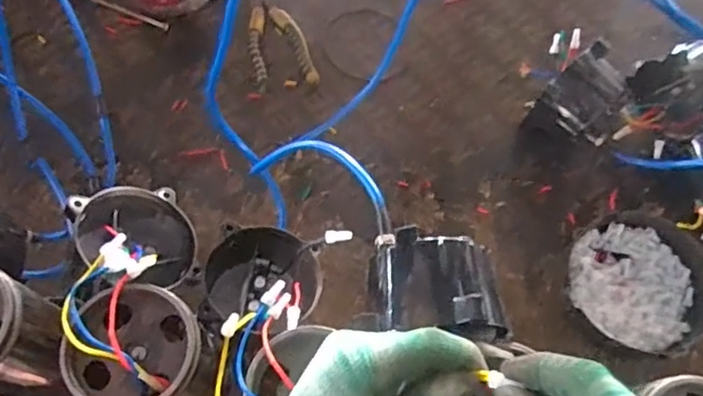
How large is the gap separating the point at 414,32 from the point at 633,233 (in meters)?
0.34

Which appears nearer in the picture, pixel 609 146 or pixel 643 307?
pixel 643 307

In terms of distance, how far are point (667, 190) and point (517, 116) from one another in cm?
18.1

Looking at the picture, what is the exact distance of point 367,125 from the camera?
2.218 ft

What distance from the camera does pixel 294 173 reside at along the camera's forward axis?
26.01 inches

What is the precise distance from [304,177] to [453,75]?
213mm

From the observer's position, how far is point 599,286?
587 millimetres

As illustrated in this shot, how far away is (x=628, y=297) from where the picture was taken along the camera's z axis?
23.36 inches

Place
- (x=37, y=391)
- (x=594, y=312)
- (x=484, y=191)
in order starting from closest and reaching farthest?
(x=37, y=391) < (x=594, y=312) < (x=484, y=191)

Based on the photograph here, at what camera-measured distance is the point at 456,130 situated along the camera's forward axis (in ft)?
2.22

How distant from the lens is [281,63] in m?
0.70

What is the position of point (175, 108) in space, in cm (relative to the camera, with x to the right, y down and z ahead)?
(-19.9, -10.0, 67.8)

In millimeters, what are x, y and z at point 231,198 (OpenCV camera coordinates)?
(-130, 1, 642)

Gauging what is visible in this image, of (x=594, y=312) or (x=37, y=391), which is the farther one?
(x=594, y=312)

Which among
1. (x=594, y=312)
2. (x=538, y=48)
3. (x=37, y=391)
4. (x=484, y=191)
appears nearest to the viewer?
(x=37, y=391)

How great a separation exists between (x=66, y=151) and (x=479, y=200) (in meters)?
0.45

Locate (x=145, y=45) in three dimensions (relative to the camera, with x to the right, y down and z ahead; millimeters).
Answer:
(-240, -176, 703)

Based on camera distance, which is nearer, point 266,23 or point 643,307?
point 643,307

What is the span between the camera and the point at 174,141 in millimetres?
670

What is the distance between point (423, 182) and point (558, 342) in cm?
21.8

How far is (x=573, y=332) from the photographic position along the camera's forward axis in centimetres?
58.5

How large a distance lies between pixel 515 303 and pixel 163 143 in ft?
1.36

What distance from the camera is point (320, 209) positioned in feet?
2.11
